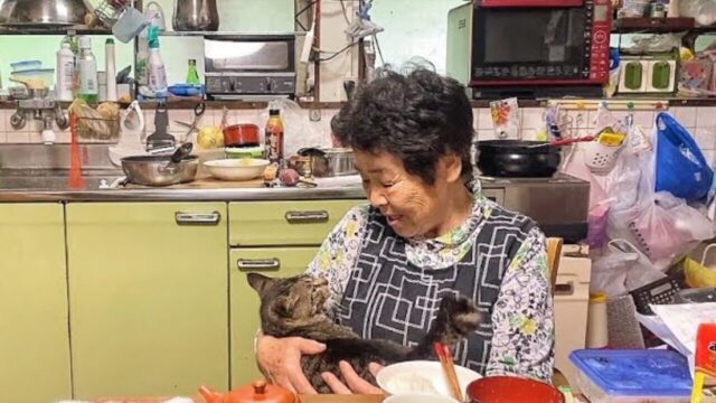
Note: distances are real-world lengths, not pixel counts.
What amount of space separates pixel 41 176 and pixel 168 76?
69 centimetres

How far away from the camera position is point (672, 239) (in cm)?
294

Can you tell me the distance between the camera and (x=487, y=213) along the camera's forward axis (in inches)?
60.2

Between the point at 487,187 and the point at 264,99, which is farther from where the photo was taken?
the point at 264,99

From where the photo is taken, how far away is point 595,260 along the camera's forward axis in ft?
9.57

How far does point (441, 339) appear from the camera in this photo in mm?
1371

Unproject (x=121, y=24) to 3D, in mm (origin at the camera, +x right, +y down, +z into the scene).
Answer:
(-958, -718, 3049)

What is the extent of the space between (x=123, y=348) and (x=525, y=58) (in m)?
1.90

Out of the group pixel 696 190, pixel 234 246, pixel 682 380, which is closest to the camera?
pixel 682 380

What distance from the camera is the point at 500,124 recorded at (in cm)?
316

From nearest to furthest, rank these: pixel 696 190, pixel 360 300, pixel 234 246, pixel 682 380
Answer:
pixel 682 380 → pixel 360 300 → pixel 234 246 → pixel 696 190

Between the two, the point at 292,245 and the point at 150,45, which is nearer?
the point at 292,245

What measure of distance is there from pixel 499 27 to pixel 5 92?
2.08 meters

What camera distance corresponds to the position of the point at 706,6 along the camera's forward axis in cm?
326

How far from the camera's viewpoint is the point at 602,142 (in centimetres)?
308

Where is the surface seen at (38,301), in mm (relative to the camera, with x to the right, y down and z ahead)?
(-1088, 341, 2566)

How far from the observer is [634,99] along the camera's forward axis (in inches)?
128

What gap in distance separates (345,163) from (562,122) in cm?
100

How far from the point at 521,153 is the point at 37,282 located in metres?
1.75

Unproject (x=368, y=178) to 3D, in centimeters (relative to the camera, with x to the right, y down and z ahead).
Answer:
(2, -4, 145)

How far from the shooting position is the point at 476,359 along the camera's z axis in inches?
55.2

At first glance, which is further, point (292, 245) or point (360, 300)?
point (292, 245)

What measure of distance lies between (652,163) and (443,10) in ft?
3.84
